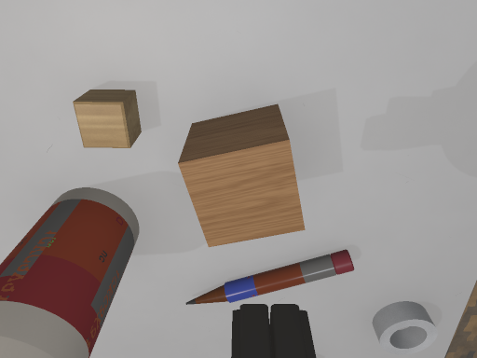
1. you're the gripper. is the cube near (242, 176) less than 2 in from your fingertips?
Nope
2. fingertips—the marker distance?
6.0 in
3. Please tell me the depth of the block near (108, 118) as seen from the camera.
7.4 in
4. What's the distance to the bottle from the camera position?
7.0 in
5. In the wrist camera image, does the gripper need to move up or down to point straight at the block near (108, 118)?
Up
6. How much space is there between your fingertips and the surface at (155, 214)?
6.2 in
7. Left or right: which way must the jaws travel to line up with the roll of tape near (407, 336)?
Right
